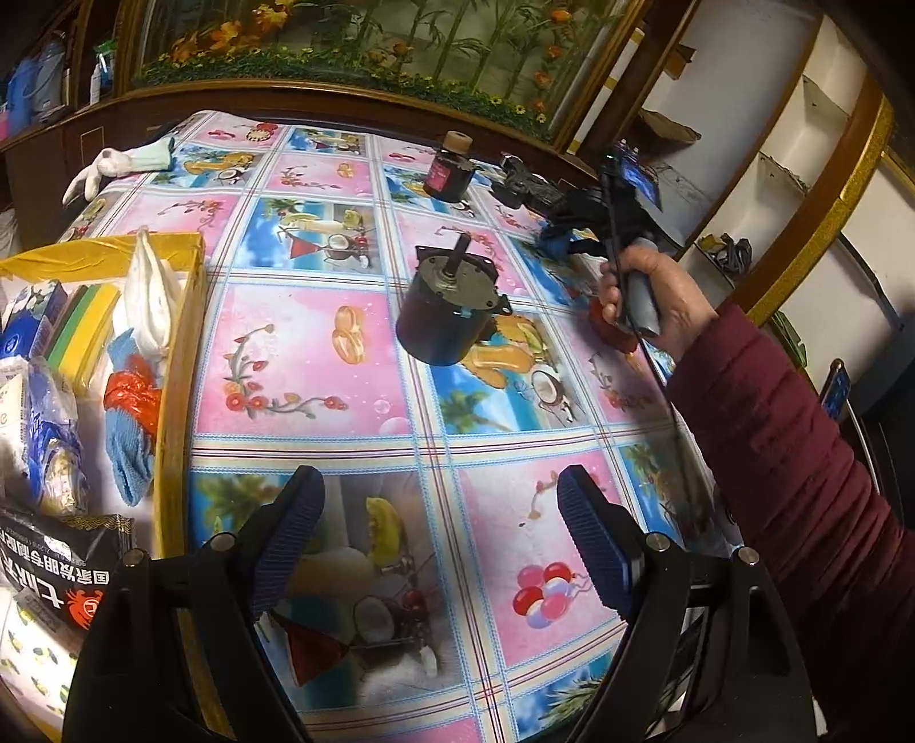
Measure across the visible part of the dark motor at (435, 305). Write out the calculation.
Real size ≈ 8.5 cm
Edges: (398, 337), (489, 260)
Apparent size = √((489 - 398)² + (337 - 260)²) = 119 px
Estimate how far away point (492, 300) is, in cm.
22.1
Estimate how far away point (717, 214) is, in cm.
91.6
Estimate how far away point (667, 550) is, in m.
0.065
